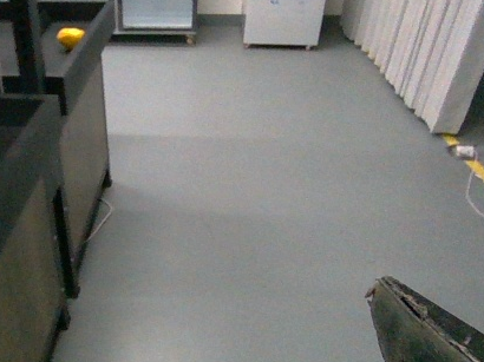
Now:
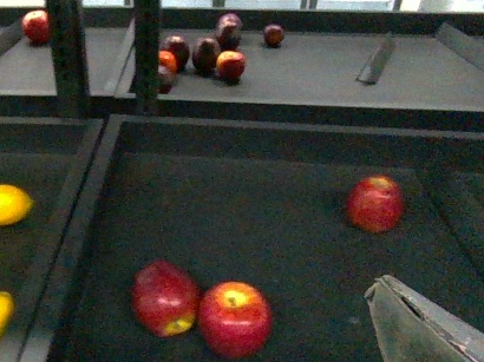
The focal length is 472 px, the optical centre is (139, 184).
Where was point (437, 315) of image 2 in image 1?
on the gripper
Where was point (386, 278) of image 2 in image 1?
on the gripper
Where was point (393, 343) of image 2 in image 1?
on the gripper
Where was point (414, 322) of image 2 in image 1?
on the gripper
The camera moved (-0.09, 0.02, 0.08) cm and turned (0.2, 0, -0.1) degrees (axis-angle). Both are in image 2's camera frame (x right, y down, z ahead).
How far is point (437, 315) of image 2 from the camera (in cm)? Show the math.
Same point in image 1: it moves with the camera, so can't triangulate
Depth ≈ 8.3 cm
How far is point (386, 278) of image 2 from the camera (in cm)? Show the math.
Same point in image 1: it moves with the camera, so can't triangulate
Depth ≈ 9.7 cm
